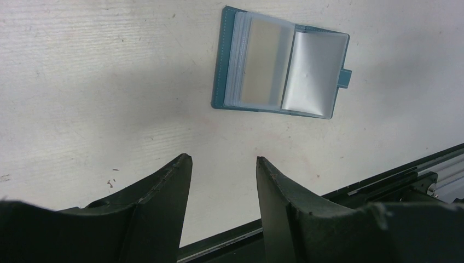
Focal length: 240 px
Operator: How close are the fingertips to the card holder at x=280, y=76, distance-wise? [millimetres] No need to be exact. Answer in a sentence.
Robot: The card holder lies roughly 157 mm from the fingertips.
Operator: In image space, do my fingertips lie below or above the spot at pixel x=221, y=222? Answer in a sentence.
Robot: The fingertips appear above the spot at pixel x=221, y=222 in the frame.
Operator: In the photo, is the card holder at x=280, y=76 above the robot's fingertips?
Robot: Yes.
